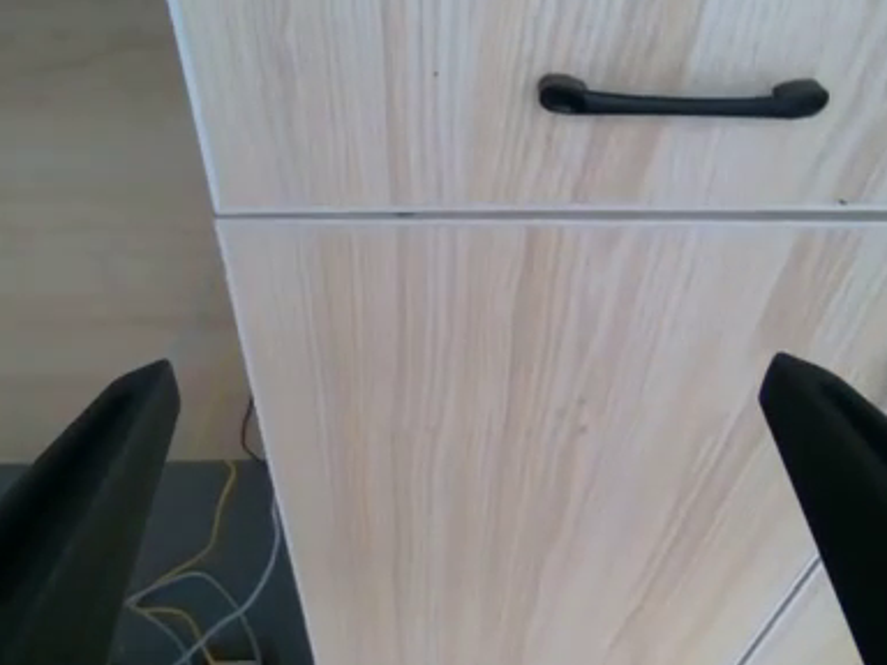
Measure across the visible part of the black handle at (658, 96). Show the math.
True size: about 14.1 cm
Edge pixels: (539, 94), (827, 99)
Size in the image = sqrt((827 - 539)^2 + (99 - 94)^2) = 288 px
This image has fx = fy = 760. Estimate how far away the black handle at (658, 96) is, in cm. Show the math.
Depth = focal length * true size / size in the image = 760 * 14.1 / 288 = 37.2 cm
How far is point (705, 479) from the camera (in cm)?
59.4
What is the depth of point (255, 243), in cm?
42.4
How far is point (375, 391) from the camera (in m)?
0.53
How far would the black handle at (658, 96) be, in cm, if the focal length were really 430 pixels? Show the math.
Depth = focal length * true size / size in the image = 430 * 14.1 / 288 = 21.1 cm
